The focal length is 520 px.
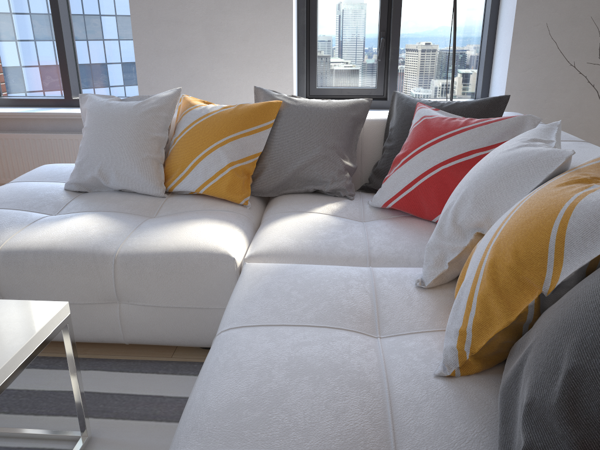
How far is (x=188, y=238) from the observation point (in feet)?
5.83

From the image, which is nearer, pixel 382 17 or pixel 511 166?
pixel 511 166

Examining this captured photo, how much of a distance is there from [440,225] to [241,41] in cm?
222

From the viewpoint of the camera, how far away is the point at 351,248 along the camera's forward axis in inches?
67.6

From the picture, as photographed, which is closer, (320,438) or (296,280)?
(320,438)

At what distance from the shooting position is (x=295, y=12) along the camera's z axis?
3.25m

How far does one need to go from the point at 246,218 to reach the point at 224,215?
9 cm

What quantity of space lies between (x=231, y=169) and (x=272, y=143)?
23 cm

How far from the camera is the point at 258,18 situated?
3139mm

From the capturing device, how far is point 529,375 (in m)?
0.80

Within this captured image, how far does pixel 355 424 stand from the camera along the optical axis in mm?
938

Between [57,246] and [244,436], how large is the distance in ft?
3.78

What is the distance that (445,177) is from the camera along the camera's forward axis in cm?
184

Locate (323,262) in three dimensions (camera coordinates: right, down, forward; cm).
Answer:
(7, 12, 168)

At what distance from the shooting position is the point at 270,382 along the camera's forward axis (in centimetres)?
103

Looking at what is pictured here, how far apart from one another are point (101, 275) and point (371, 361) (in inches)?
40.1

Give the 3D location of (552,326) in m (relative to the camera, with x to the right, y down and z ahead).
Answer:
(0.40, 0.16, 0.82)

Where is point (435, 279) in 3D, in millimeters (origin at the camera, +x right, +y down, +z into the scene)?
(364, 147, 1393)

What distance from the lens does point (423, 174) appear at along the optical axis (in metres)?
1.89

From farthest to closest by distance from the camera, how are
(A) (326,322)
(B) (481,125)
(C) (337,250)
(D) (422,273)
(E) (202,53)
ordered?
(E) (202,53) → (B) (481,125) → (C) (337,250) → (D) (422,273) → (A) (326,322)

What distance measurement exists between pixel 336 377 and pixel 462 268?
1.46ft

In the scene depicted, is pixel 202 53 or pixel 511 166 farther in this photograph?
pixel 202 53

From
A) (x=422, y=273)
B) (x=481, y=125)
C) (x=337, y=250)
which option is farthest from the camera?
(x=481, y=125)
